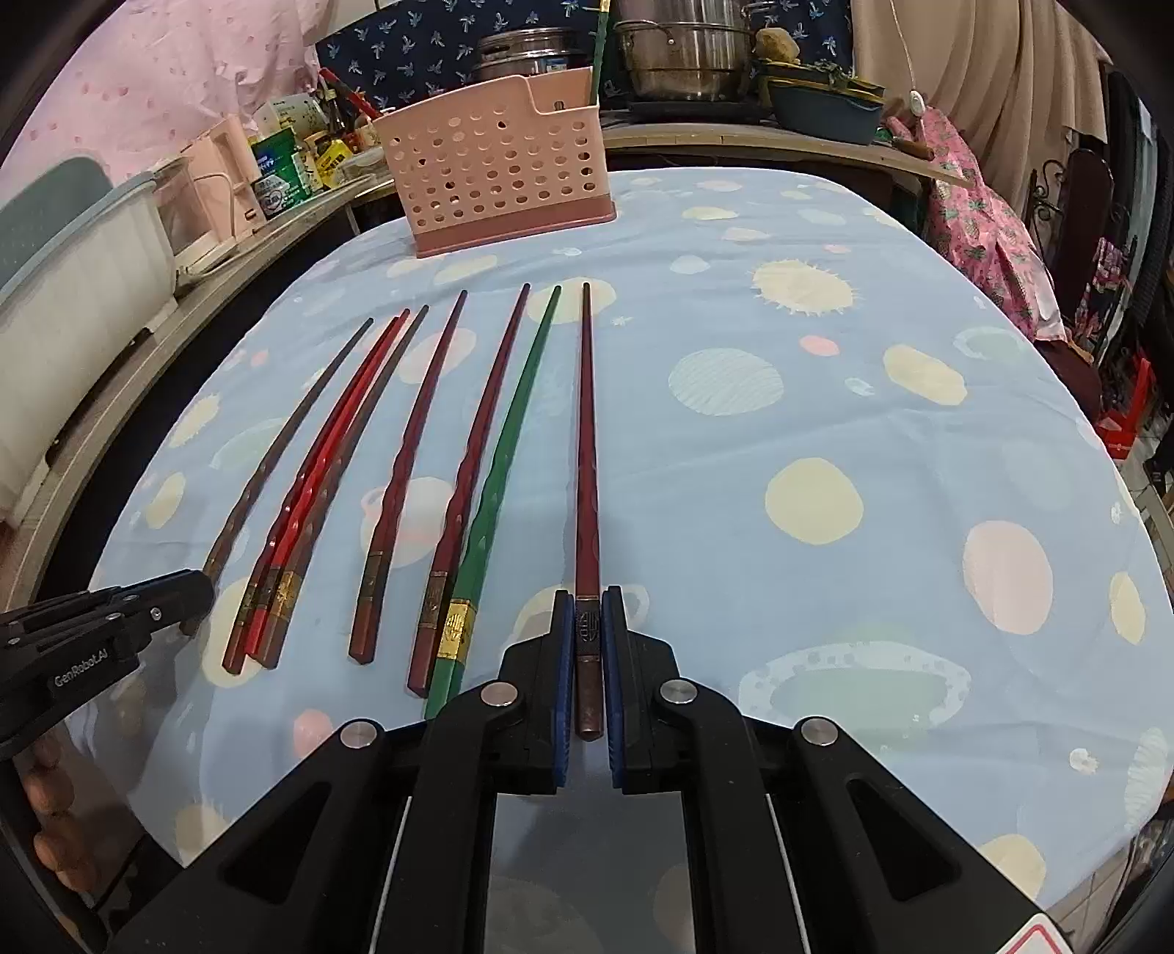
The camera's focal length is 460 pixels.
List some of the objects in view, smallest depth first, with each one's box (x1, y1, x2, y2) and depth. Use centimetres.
green chopstick: [424, 285, 561, 719], 12.4 cm
brown wooden chopstick: [349, 290, 467, 664], 12.8 cm
brown wooden chopstick: [407, 283, 530, 698], 14.7 cm
brown wooden chopstick: [222, 310, 409, 674], 15.2 cm
brown wooden chopstick: [180, 318, 373, 636], 16.8 cm
pink plastic basket: [374, 69, 616, 257], 28.8 cm

